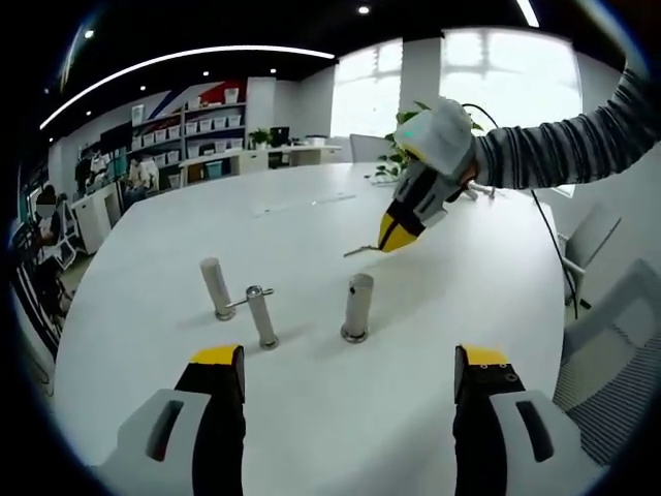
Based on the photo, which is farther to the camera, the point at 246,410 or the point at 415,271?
the point at 415,271

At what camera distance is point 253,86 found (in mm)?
3684

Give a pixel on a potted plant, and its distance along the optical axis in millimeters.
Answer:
[398,155], 760 millimeters

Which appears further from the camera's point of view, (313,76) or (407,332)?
(313,76)

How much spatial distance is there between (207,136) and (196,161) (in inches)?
73.40

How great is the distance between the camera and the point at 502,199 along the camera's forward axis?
0.870m

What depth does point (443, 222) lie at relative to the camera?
478 mm

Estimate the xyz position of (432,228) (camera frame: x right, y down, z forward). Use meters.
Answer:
(0.186, -0.051, 0.437)

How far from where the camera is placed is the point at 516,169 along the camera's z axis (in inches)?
7.18

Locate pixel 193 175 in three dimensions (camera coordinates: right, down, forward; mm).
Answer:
(-3013, -1557, 3421)

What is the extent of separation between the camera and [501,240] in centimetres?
42.0

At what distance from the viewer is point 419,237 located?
0.395 metres

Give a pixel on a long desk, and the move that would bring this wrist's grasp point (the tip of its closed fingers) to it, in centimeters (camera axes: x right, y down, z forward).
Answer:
(248,157), offset (-119.3, -124.2, 223.4)

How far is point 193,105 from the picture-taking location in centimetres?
300.8

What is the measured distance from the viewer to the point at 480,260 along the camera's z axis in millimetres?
332

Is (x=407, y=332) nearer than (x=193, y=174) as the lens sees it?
Yes

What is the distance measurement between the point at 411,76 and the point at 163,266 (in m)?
3.278

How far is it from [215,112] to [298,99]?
2.141 metres

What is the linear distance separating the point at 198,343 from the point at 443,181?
31.1 cm
